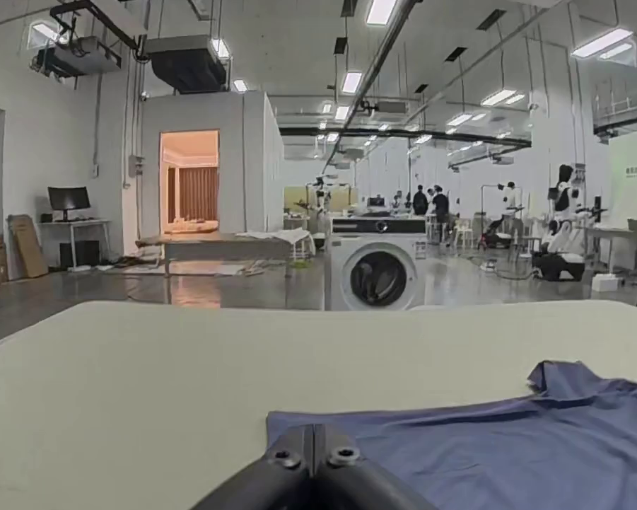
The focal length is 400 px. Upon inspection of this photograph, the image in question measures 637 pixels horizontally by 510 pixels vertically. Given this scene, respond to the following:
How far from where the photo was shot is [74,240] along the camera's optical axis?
5439 millimetres

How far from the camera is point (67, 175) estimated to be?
572.2cm

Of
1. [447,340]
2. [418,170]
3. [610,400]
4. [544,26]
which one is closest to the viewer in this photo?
[610,400]

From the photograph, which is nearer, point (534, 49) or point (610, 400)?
point (610, 400)

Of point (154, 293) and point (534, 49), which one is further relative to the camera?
point (534, 49)

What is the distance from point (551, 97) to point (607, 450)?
7955mm

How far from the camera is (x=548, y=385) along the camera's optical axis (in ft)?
1.97

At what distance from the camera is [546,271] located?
186.31 inches

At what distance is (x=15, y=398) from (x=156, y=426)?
28.9cm

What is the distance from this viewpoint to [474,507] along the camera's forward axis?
1.229 feet

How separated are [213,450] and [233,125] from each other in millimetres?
7195

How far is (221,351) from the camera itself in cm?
87.6

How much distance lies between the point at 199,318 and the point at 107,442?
67.8 cm

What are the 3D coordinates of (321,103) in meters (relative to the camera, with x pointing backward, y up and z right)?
(-9.002, 3.564, 0.075)

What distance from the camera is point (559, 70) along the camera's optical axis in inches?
251.68

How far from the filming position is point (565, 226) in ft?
15.60

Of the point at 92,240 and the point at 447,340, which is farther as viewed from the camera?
the point at 92,240

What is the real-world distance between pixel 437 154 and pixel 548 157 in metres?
2.68

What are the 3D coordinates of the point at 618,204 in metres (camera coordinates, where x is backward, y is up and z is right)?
(-4.886, 0.747, 4.484)

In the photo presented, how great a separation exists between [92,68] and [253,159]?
10.930 ft

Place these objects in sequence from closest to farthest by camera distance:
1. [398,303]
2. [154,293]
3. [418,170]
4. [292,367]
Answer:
[292,367] → [398,303] → [154,293] → [418,170]

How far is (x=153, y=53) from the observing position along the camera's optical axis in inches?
208.33

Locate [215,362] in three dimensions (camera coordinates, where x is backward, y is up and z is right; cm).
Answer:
(-81.1, -22.8, -21.6)
